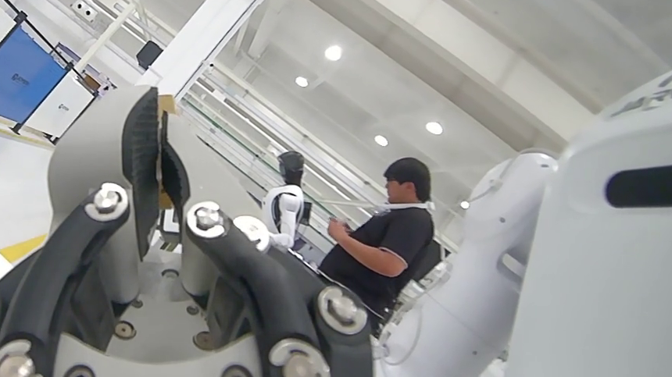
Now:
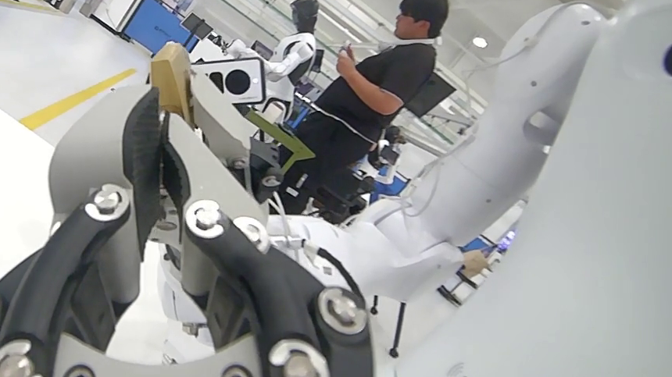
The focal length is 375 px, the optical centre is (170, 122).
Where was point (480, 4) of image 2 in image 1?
[460, 168]
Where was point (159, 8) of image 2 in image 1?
hidden
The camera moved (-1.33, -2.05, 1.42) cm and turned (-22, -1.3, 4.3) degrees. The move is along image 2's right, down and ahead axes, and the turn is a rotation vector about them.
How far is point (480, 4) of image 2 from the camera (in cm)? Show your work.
Match in image 1: (460, 168)
Lens distortion: too large to triangulate
Depth by eye ≈ 625.5 cm
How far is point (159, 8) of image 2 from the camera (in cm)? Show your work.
Match in image 1: hidden, so can't triangulate
Depth by eye ≈ 689.4 cm
